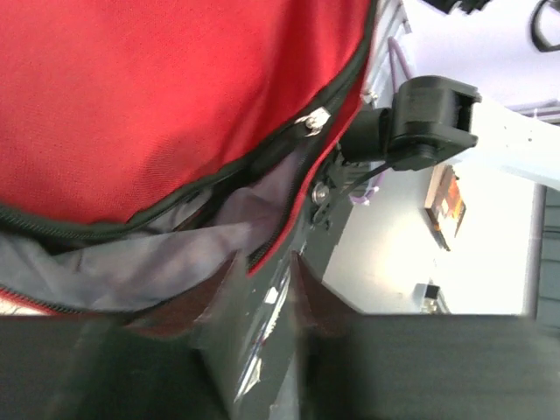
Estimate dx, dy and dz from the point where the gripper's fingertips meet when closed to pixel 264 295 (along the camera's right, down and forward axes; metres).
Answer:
(-0.012, 0.062, 0.194)

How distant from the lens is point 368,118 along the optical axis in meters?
0.386

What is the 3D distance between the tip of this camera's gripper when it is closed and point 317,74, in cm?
13.1

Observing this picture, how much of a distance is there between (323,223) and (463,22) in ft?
1.386

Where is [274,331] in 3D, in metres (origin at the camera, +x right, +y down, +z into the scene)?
(-0.009, 0.120, 0.353)

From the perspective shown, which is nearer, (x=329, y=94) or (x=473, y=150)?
(x=329, y=94)

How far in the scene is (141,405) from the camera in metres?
0.051

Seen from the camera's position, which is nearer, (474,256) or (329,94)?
(329,94)

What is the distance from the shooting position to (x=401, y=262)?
630 mm

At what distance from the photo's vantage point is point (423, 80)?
33.9 centimetres

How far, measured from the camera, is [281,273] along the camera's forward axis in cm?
36.2

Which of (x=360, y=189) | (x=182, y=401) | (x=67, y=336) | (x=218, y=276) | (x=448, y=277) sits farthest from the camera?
(x=448, y=277)

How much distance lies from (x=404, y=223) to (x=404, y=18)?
0.354 metres

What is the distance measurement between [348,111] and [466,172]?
86.7cm

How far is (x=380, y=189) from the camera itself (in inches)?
21.43

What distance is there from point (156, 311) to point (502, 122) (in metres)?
0.378

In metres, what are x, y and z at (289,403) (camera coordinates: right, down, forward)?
(0.007, 0.210, 0.378)

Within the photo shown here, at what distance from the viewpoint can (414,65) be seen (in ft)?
2.068

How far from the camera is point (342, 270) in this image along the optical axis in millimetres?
460

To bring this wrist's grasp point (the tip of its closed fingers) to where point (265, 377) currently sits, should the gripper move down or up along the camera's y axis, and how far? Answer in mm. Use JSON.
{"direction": "down", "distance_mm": 146}

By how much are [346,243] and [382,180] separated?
0.472 ft

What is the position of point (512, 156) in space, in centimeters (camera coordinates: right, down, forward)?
(23.2, -5.9, 34.4)

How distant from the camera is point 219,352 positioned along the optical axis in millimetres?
91

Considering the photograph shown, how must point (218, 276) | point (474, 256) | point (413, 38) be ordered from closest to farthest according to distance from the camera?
point (218, 276) → point (413, 38) → point (474, 256)

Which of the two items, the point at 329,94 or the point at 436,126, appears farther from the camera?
the point at 436,126

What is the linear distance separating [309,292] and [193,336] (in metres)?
0.038

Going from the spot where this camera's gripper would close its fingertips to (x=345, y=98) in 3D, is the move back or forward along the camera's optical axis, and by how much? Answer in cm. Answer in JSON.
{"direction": "forward", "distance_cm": 8.9}
